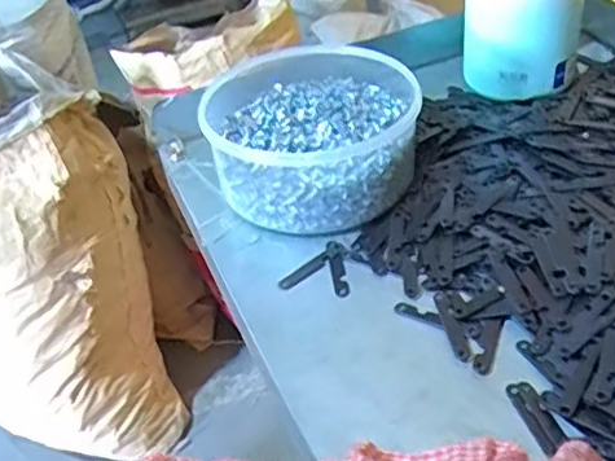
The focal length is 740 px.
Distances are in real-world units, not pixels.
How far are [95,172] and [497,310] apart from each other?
34.90 inches

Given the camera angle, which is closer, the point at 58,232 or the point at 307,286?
the point at 307,286

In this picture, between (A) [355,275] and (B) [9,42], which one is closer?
(A) [355,275]

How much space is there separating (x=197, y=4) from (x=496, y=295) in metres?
2.601

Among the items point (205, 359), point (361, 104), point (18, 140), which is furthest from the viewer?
point (205, 359)

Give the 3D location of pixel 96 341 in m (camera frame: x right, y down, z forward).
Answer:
(-0.358, 0.188, 1.271)

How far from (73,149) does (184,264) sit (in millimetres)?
443

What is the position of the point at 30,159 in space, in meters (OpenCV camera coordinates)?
(-0.422, -0.108, 1.145)

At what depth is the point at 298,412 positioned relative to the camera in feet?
1.296

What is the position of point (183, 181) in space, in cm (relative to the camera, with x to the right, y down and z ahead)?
(-9.7, -3.8, 58.6)

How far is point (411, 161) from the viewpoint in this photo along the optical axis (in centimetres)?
53.4

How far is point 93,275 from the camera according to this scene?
1.235 metres

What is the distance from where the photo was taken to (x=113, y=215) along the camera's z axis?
1.216 metres

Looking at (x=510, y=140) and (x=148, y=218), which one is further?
(x=148, y=218)

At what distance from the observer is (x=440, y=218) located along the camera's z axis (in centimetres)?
48.4

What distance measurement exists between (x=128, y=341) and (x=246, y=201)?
90.4cm

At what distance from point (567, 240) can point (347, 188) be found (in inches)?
5.47

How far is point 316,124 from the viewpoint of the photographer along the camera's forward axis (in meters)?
0.523

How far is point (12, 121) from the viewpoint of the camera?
1.125 m

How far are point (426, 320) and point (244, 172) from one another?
6.29 inches

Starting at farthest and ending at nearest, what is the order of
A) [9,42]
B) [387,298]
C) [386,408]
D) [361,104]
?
1. [9,42]
2. [361,104]
3. [387,298]
4. [386,408]

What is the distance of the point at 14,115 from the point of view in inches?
43.95

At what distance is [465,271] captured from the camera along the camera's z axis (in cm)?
44.5
